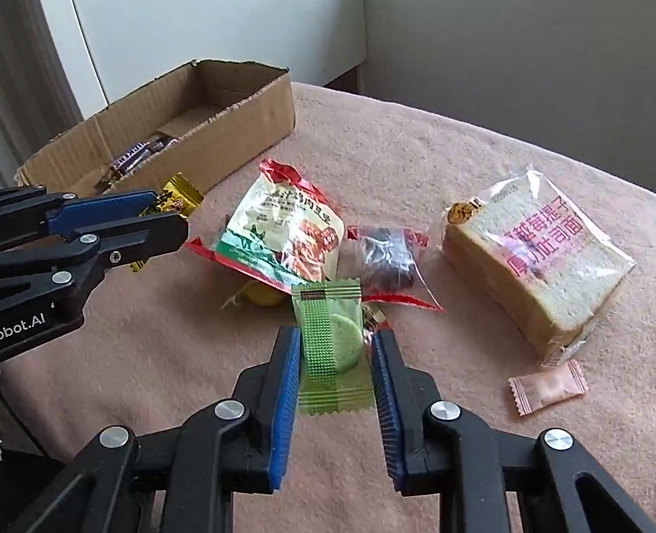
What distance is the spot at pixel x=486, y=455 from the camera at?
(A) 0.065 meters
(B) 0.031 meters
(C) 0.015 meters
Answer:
(A)
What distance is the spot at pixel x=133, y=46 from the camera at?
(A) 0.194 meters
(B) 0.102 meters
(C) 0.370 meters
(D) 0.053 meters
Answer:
(C)
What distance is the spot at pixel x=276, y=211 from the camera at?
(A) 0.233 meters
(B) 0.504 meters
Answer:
(A)
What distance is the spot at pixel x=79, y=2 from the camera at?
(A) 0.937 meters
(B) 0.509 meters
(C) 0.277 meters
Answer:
(C)
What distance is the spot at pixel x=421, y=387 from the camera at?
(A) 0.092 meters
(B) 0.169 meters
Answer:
(A)
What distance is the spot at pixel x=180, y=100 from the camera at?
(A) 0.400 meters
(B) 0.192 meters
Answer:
(A)
